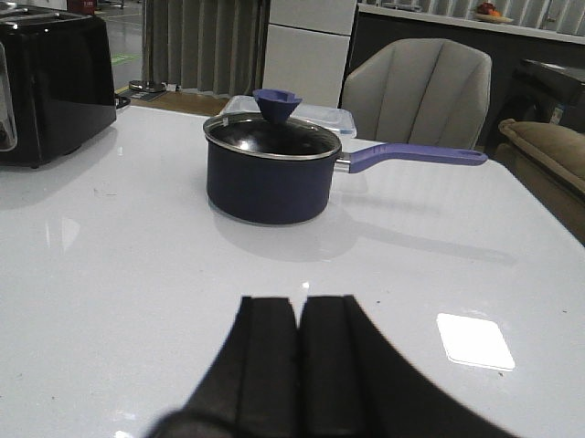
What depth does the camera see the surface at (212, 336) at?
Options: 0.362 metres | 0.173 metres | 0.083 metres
0.362 metres
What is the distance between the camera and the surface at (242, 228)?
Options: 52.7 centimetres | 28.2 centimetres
52.7 centimetres
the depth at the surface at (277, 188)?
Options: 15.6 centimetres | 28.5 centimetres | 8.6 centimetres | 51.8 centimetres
51.8 centimetres
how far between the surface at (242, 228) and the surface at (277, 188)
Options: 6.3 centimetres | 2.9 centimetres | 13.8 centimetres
6.3 centimetres
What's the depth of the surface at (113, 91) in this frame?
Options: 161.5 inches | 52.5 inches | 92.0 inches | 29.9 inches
29.9 inches
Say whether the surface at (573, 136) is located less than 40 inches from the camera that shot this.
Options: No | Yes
No
